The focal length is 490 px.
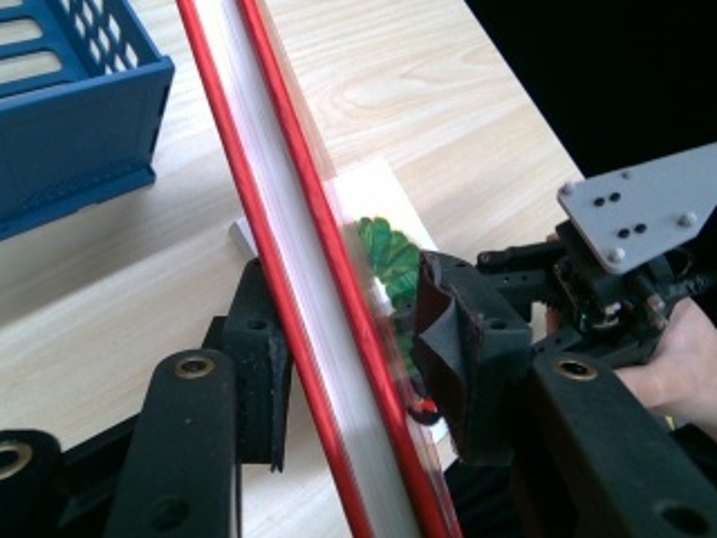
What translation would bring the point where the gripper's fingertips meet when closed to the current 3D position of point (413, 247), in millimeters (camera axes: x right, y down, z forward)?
(38, -22, 230)

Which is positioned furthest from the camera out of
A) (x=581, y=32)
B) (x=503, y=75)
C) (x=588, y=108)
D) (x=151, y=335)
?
(x=588, y=108)

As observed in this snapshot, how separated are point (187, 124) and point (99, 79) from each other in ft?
0.39

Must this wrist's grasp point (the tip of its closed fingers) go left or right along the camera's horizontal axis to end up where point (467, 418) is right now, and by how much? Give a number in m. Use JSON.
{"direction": "right", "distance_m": 0.018}

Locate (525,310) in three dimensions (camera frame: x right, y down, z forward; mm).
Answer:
(99, 25, 300)

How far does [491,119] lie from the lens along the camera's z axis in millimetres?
454

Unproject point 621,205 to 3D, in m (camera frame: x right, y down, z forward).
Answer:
(0.119, -0.029, 0.231)

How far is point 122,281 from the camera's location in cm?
25.4

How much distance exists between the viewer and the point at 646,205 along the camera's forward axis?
0.23 meters

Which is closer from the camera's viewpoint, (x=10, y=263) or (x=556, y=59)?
(x=10, y=263)

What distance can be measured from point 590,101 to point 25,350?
116.3cm

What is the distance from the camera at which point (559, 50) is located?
1090mm

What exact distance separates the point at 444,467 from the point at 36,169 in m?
0.28

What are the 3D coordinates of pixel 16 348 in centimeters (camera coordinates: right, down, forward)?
(-16.5, 3.9, 22.0)

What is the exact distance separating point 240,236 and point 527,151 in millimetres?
300

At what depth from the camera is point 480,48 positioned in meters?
0.48

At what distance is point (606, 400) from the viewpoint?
0.224ft

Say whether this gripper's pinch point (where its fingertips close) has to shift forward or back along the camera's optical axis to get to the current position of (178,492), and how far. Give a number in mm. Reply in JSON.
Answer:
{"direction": "back", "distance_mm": 65}

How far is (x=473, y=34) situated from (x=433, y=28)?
0.05m

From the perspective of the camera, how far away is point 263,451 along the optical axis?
0.260ft

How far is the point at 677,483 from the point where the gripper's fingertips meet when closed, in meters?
0.07

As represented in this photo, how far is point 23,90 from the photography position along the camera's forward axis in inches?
10.08

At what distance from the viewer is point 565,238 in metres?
0.25

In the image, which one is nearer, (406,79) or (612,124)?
(406,79)

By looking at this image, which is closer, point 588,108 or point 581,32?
point 581,32

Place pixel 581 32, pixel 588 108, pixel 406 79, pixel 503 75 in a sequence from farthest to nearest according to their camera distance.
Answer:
pixel 588 108, pixel 581 32, pixel 503 75, pixel 406 79

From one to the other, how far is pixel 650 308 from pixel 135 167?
273mm
